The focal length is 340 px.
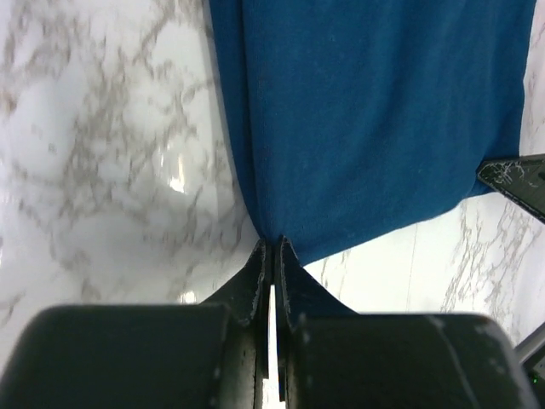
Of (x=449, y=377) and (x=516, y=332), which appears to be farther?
(x=516, y=332)

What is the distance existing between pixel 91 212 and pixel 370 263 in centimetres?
15.4

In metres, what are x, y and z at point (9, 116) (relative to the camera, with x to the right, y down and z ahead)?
(-0.076, -0.025, 0.093)

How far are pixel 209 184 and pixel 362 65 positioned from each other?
3.56 inches

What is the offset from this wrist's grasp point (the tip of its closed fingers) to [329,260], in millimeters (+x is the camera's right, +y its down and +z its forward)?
(30, 11, 33)

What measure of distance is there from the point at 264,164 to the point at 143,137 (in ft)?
0.155

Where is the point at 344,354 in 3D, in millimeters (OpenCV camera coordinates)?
(6, 14, 31)

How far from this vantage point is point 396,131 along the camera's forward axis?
0.177m

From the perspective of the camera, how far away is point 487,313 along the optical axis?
33.4cm

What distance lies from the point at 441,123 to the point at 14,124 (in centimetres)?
20.2

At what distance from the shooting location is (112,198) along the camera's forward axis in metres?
0.114

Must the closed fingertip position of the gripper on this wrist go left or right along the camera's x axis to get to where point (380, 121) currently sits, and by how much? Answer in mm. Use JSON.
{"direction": "right", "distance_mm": 54}

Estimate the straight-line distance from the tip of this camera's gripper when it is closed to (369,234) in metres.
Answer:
0.065

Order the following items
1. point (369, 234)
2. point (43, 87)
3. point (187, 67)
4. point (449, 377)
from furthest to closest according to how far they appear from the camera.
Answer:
point (369, 234) > point (187, 67) > point (43, 87) > point (449, 377)

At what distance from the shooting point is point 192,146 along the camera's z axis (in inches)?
4.92

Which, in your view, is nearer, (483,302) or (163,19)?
(163,19)

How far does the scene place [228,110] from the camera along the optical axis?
0.419ft

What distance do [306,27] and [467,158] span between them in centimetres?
15.1

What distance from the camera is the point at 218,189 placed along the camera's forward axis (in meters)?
0.135

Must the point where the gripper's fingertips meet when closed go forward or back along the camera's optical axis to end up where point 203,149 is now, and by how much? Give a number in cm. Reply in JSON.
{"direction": "back", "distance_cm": 2.2}

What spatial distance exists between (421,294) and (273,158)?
6.96 inches

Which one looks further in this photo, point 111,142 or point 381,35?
point 381,35

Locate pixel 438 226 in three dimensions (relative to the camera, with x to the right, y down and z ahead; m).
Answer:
(0.115, 0.015, 0.238)

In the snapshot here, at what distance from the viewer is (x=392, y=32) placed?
0.527 feet

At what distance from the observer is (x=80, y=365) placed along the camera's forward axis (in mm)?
31

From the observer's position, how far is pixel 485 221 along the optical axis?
0.280 m

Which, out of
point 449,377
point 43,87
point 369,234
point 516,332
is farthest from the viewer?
point 516,332
